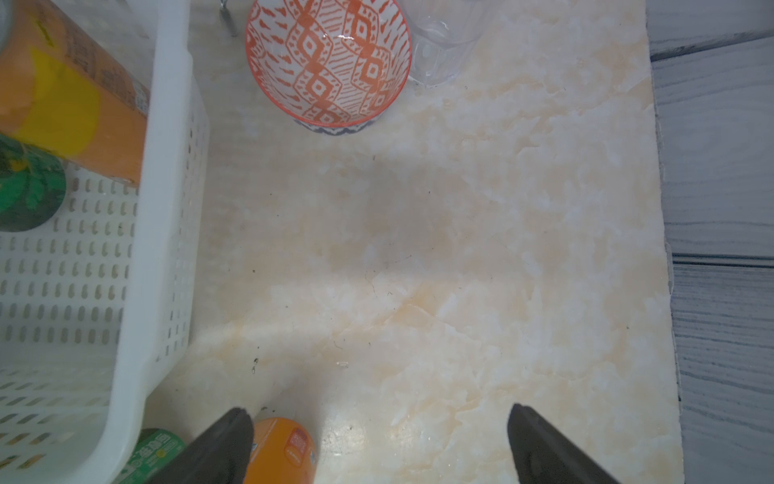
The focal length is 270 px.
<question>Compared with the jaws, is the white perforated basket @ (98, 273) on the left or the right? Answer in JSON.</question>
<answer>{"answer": "left"}</answer>
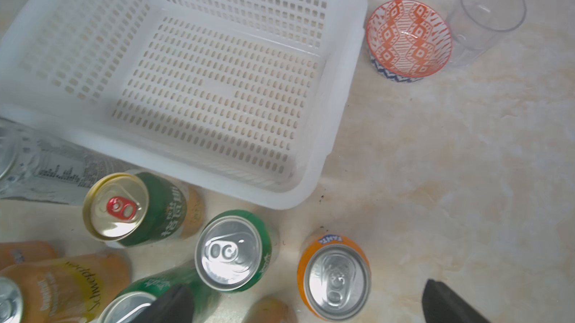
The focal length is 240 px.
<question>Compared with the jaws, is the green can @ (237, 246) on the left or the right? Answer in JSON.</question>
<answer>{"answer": "left"}</answer>
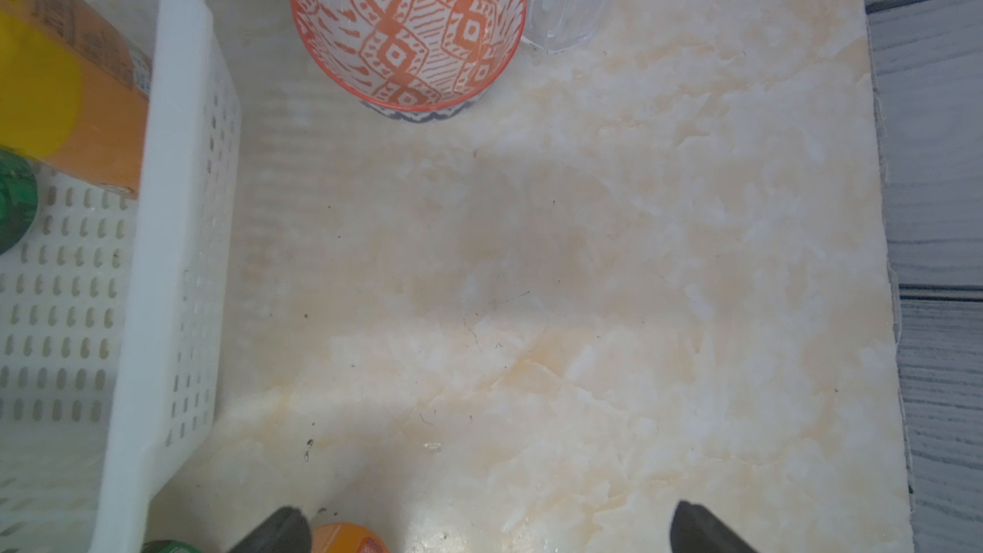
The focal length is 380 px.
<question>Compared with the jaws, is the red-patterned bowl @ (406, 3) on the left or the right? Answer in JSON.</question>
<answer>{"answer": "left"}</answer>
